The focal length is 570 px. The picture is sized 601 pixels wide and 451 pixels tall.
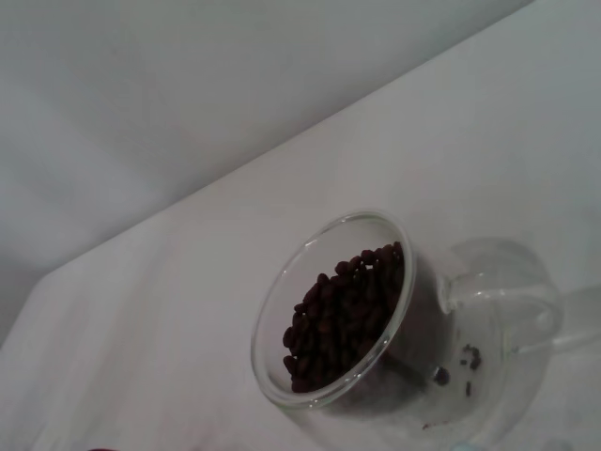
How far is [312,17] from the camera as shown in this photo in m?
0.426

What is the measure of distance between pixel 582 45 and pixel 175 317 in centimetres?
35.4

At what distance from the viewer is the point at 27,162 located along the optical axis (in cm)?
62.0

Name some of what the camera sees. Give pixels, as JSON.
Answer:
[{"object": "glass", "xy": [281, 367]}, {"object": "clear loop handle", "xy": [511, 298]}]

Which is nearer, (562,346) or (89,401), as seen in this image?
(562,346)

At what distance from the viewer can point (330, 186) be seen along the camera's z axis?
41.3 centimetres

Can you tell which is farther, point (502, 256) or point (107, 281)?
point (107, 281)

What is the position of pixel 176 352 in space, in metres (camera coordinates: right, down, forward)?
(-0.102, 0.098, 0.443)

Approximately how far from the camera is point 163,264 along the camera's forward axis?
55.2 cm

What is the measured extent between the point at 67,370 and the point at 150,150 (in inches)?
9.40

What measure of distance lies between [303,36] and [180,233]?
0.232 m

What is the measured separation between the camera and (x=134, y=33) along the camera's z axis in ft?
1.519

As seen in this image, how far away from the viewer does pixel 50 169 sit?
62.6 cm

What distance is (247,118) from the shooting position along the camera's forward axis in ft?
1.708

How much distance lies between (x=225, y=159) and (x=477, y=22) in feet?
0.896

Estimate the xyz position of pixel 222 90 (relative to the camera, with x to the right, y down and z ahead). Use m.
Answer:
(-0.074, -0.119, 0.498)

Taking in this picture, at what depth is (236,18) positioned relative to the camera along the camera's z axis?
0.437 m

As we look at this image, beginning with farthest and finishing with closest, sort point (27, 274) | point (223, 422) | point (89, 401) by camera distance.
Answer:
point (27, 274) > point (89, 401) > point (223, 422)
